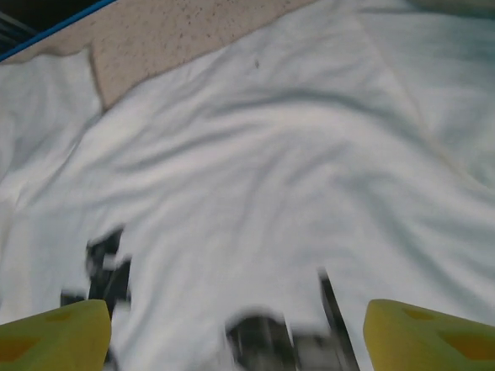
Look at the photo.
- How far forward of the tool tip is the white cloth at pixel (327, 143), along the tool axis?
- 17.2 centimeters
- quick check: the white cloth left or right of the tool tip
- right
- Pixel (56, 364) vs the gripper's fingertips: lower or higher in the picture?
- lower
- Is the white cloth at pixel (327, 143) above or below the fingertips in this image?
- above
